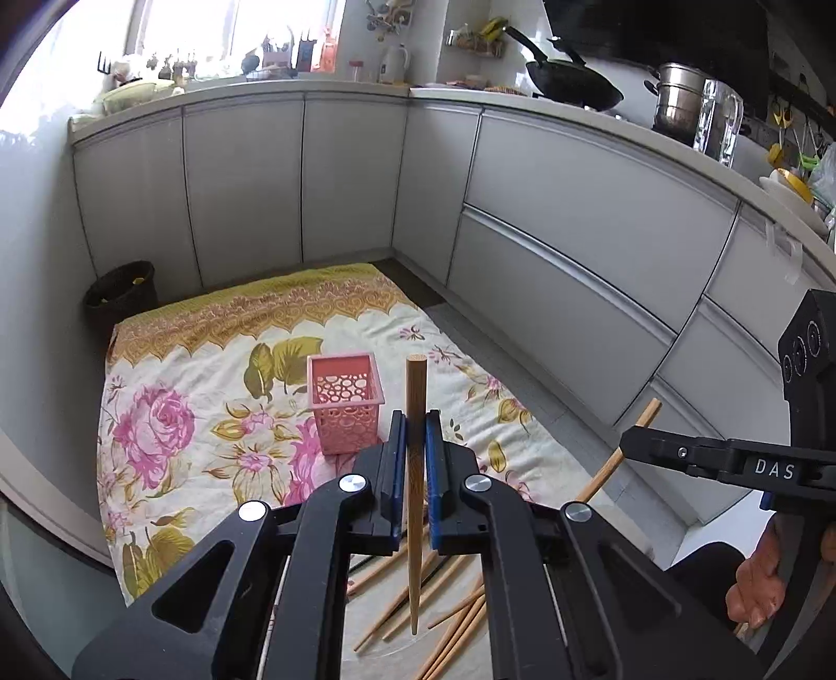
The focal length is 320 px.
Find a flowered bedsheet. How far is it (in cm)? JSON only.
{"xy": [207, 426], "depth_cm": 35.5}
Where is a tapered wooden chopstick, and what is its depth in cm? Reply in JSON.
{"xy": [416, 362], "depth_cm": 12.0}
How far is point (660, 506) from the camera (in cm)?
63.0
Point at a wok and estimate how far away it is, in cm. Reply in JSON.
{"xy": [579, 93], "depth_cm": 65.8}
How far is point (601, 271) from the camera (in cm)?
65.3
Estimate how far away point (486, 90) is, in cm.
105.5
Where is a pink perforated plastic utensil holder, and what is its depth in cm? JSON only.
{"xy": [344, 383], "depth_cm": 37.8}
